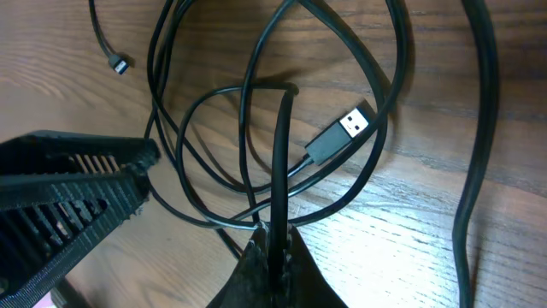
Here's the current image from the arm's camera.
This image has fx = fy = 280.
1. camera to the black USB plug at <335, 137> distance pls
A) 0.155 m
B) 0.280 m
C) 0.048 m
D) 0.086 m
A
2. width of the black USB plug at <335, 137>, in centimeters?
1.4 cm
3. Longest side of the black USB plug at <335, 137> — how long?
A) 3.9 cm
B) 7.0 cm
A
